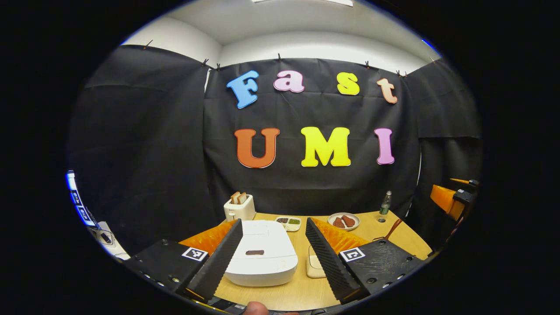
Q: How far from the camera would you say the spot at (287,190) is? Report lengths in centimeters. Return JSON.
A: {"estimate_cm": 90.5}
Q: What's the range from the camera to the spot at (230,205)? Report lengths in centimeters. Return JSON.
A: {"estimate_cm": 65.4}
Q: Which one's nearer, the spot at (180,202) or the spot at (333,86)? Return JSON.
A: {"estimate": "spot at (180,202)"}
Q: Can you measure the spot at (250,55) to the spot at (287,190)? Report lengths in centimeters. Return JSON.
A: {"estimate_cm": 133.5}
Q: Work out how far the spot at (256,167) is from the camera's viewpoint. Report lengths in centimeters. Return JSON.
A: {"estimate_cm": 93.7}
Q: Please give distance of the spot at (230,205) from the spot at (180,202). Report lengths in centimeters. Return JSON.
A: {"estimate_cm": 40.5}
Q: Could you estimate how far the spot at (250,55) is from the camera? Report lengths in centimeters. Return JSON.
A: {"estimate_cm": 91.6}
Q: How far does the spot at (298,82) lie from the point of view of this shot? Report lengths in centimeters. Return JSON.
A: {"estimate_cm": 85.8}
